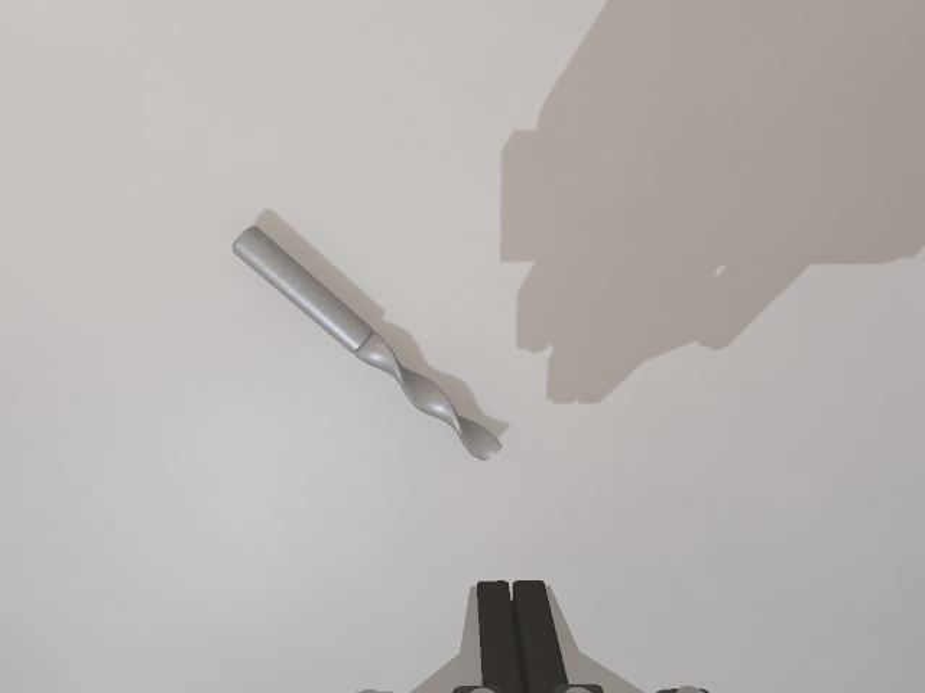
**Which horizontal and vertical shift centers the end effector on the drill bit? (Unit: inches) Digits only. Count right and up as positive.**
-1.3, 1.7

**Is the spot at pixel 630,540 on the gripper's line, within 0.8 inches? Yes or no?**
No.

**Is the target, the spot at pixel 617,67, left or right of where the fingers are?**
right

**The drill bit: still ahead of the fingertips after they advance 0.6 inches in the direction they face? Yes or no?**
Yes.

